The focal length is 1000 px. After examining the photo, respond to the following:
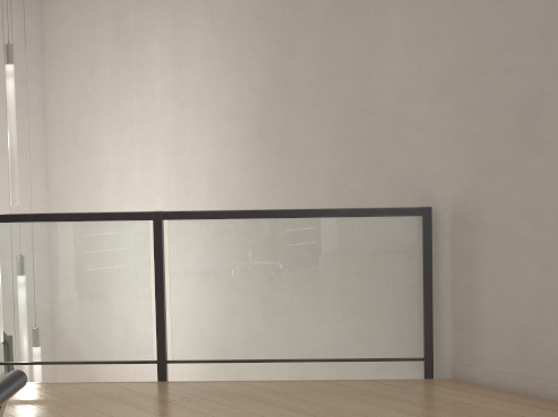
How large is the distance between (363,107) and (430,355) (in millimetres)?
1569

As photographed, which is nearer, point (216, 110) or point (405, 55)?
point (405, 55)

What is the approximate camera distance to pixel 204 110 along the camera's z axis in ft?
24.3

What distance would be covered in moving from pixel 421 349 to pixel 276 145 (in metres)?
1.76

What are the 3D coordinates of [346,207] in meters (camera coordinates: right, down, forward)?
(0.43, -0.01, 6.37)

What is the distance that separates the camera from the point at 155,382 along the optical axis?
19.3 feet

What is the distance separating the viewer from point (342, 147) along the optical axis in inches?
251

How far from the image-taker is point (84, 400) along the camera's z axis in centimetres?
553

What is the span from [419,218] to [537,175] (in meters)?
0.86

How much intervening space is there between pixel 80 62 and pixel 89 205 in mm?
1229

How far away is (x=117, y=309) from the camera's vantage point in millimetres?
5922

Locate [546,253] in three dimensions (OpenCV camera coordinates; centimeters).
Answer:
(141, 24, 529)

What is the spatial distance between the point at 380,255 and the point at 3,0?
4.79 metres

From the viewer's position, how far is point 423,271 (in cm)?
577

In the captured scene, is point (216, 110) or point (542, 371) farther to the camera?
point (216, 110)

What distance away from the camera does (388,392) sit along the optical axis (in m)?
5.54

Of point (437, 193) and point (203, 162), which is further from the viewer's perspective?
point (203, 162)

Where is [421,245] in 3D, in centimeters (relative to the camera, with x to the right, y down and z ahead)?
(84, 22, 593)

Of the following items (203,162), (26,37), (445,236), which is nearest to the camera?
(445,236)

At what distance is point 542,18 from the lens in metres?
5.20

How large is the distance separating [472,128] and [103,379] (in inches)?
177

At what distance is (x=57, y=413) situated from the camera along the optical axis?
17.4ft

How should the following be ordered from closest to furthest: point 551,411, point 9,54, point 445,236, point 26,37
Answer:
point 551,411 → point 445,236 → point 9,54 → point 26,37
